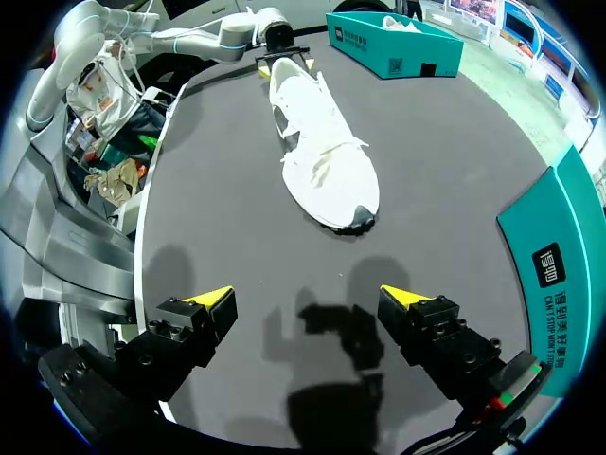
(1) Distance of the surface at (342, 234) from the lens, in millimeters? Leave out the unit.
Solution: 247
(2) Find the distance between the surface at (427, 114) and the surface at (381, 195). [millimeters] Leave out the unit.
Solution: 236
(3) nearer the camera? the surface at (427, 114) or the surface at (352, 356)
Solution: surface at (352, 356)
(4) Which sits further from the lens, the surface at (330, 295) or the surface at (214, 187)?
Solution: surface at (214, 187)
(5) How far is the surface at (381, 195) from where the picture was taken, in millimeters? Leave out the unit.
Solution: 259
